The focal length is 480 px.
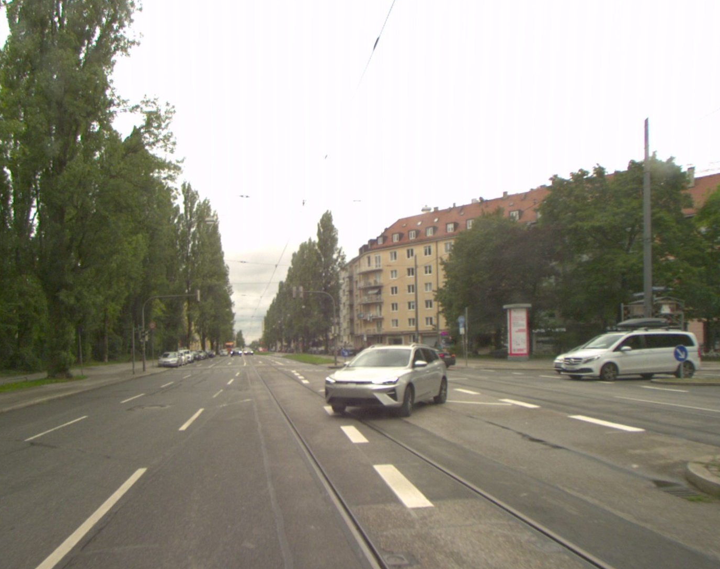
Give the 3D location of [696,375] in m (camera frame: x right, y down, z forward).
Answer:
(12.58, 3.62, 19.78)

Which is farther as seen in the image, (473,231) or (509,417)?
(473,231)

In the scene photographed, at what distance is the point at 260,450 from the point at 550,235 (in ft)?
123

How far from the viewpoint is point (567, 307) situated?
42872 millimetres

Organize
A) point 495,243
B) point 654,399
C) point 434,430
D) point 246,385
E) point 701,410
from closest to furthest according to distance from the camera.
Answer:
point 434,430 → point 701,410 → point 654,399 → point 246,385 → point 495,243

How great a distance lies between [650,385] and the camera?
17.7 metres

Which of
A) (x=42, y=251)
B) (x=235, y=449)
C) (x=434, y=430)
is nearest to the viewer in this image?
(x=235, y=449)

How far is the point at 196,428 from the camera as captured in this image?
904 centimetres

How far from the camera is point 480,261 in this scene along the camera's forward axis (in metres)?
45.4

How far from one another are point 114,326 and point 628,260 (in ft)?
152

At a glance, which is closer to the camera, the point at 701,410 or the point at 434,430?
the point at 434,430

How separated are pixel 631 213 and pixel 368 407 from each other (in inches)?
1403

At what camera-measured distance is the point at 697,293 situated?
3674 cm

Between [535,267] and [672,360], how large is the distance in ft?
69.7

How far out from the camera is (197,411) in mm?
11698

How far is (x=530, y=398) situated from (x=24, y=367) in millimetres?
30866

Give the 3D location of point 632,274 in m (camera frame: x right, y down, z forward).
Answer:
(18.63, -0.34, 36.67)

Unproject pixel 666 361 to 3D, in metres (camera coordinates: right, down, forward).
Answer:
(11.33, 3.07, 19.48)

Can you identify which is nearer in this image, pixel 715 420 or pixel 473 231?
pixel 715 420

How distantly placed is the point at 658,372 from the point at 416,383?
43.1 feet

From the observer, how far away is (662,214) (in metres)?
37.9

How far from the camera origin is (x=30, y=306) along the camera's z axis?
28.4m

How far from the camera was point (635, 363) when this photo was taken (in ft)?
62.9
